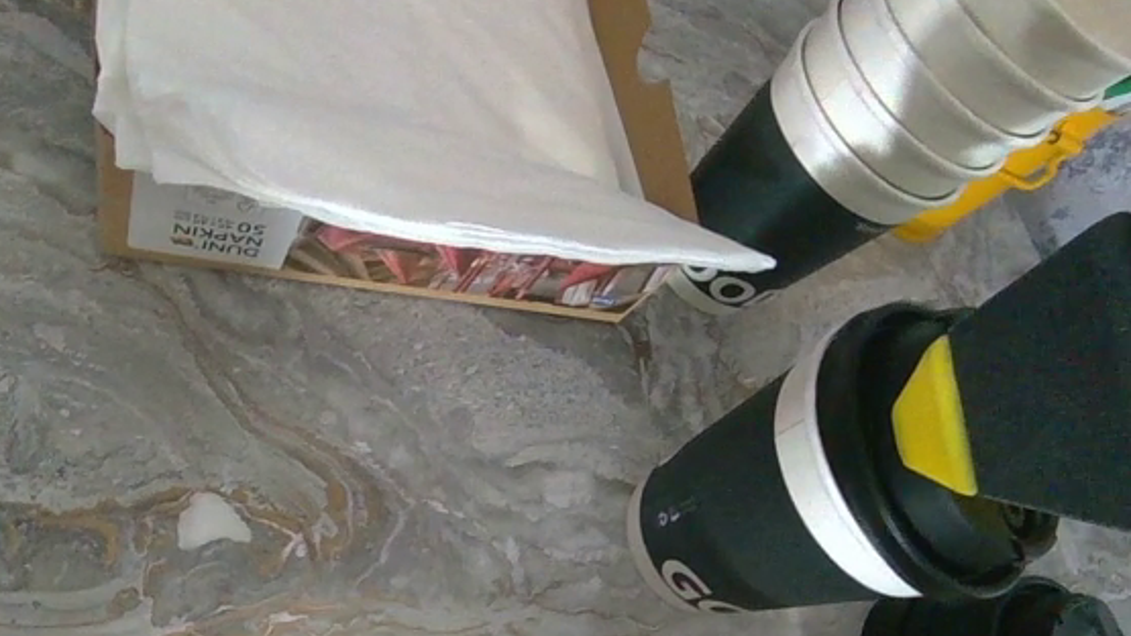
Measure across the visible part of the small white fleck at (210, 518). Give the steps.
Physical size ≈ 1.8 cm
Opposite edges: (178, 523), (239, 514)
Size in the image = sqrt((239 - 178)^2 + (523 - 514)^2) = 62 px
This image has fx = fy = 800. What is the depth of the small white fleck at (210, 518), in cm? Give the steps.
Distance = focal length * physical size / size in the image = 800 * 1.8 / 62 = 23.2 cm
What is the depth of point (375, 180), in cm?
22.2
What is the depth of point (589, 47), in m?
0.373
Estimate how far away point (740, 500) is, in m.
0.252
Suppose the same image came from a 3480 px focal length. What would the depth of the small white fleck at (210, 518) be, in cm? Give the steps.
Distance = focal length * physical size / size in the image = 3480 * 1.8 / 62 = 101.0 cm
